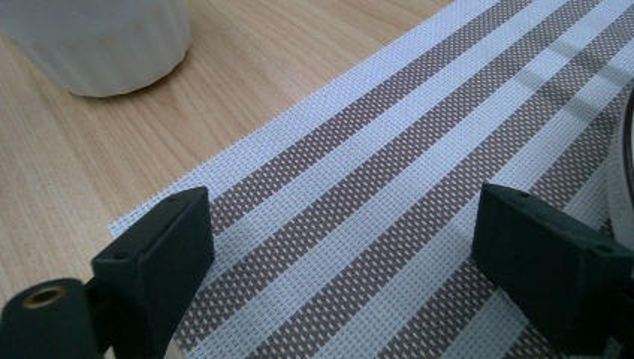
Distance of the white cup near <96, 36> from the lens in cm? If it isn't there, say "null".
10.5 centimeters
